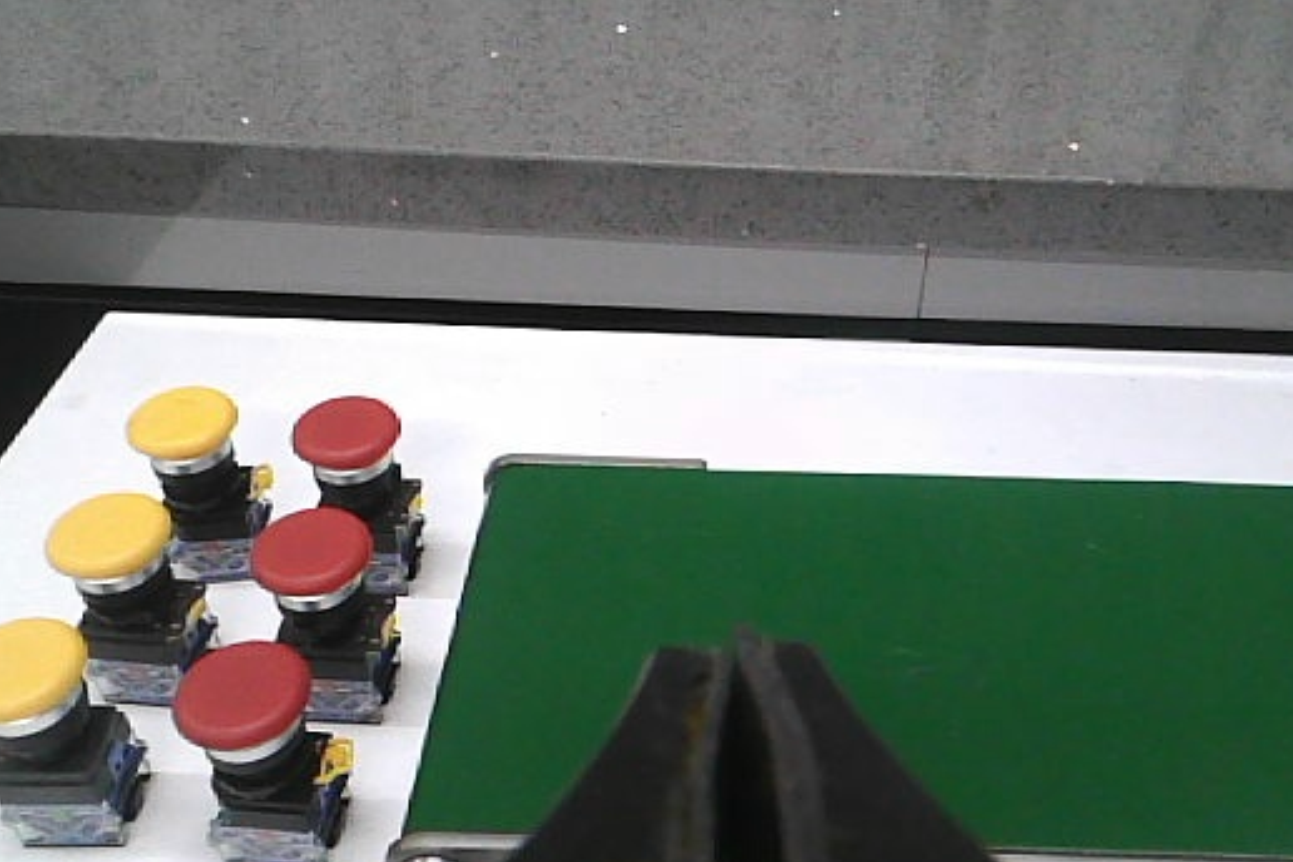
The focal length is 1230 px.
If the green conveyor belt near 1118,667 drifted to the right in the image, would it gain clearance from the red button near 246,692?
Yes.
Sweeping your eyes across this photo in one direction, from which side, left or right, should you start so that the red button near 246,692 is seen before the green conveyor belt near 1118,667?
Left.
